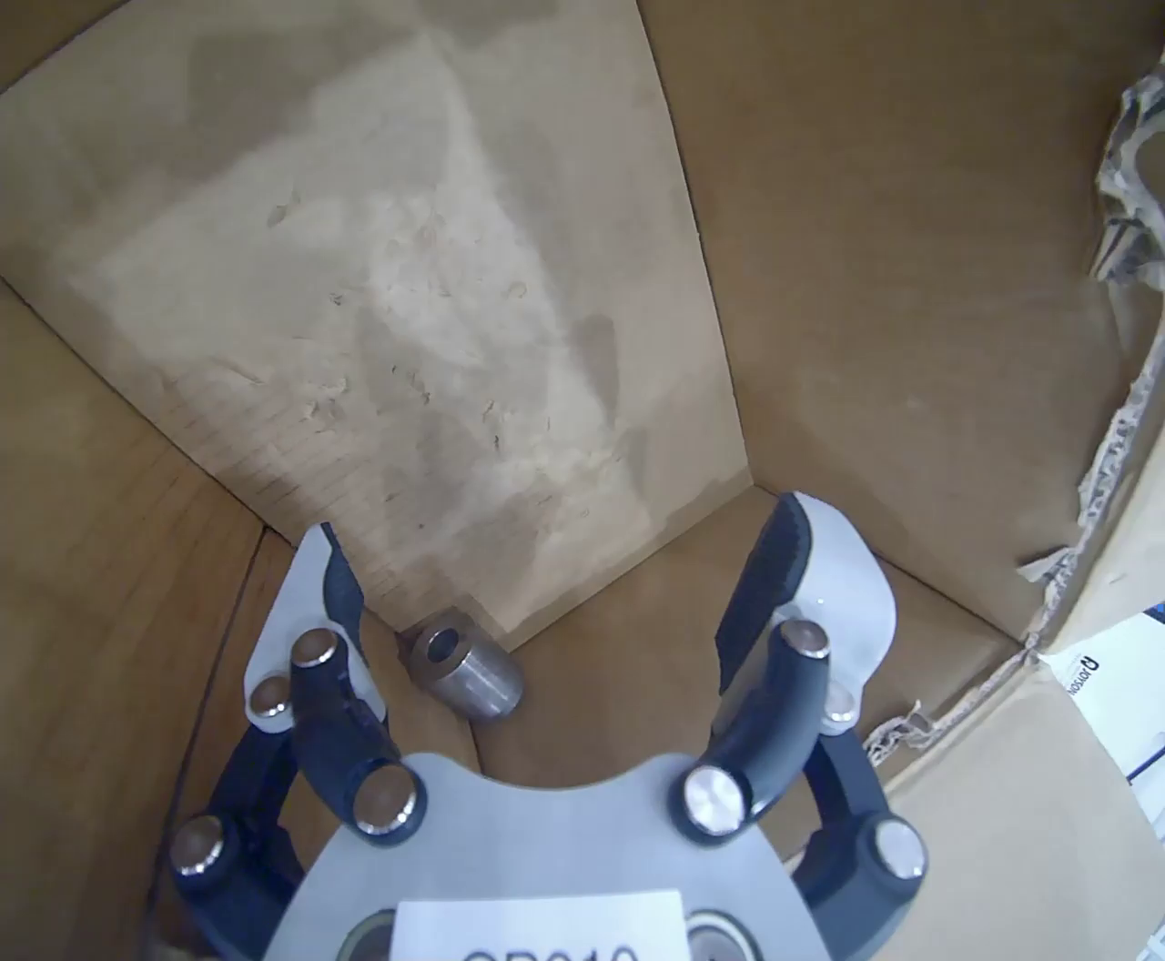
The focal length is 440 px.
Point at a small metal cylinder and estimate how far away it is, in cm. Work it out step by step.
Pixel: (464, 674)
Edges: (417, 631), (517, 706)
Size in pixels = √((517 - 417)² + (706 - 631)²) = 125 px
True size ≈ 6.6 cm
Distance from the camera = focal length × true size / size in pixels = 440 × 6.6 / 125 = 23.2 cm
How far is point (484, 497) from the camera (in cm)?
21.6
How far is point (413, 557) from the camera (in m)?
0.217
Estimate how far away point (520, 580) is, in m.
0.247
